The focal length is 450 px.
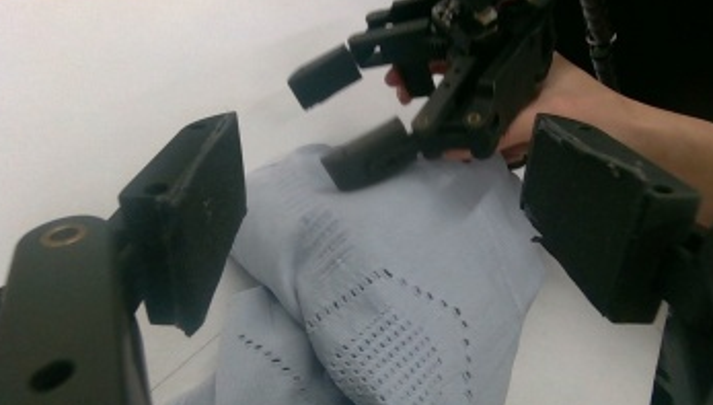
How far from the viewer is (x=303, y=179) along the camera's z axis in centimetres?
21.6

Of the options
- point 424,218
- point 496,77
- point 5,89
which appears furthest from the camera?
point 5,89

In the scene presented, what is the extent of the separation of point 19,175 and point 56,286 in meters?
0.221

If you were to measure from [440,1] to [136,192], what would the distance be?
8.61 inches

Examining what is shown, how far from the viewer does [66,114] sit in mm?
268

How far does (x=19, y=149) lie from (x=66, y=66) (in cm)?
7.8

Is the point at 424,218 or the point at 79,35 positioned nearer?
the point at 424,218

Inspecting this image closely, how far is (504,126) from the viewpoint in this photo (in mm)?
193

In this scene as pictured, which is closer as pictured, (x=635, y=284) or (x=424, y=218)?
(x=635, y=284)

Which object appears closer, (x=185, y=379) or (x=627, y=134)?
(x=185, y=379)

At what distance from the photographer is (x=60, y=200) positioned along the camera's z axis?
9.15 inches

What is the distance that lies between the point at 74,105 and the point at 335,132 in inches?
6.73

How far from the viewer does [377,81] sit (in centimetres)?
39.4

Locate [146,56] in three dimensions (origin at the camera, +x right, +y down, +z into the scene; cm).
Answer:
(-15.4, -10.7, 32.2)

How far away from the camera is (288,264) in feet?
0.650

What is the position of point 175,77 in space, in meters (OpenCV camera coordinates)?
(-0.130, -0.090, 0.317)

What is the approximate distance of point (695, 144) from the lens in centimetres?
22.6

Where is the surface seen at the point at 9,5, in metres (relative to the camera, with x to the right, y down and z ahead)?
(-0.249, -0.141, 0.312)

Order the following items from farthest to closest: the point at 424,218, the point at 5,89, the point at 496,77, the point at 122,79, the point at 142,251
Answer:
1. the point at 122,79
2. the point at 5,89
3. the point at 424,218
4. the point at 496,77
5. the point at 142,251

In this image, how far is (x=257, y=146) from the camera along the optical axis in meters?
0.299

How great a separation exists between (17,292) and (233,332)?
157 millimetres

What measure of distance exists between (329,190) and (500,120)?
8.2 cm

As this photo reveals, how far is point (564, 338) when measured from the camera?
281mm
